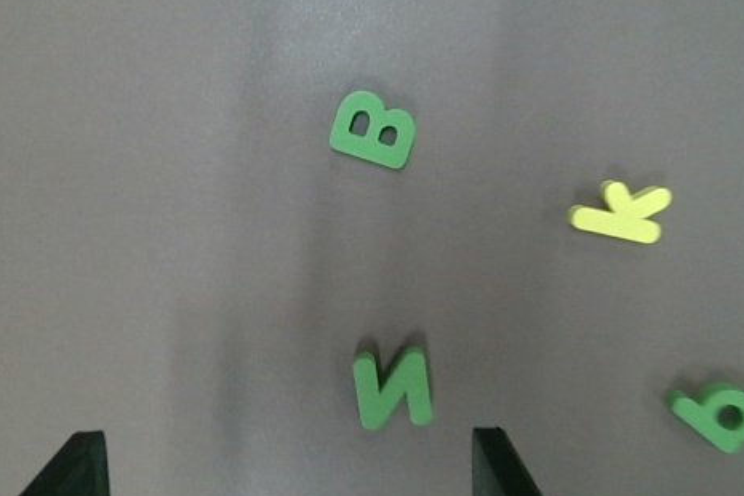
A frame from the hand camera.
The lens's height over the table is 246 millimeters.
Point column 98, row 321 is 0 millimeters above the table.
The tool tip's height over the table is 94 millimeters.
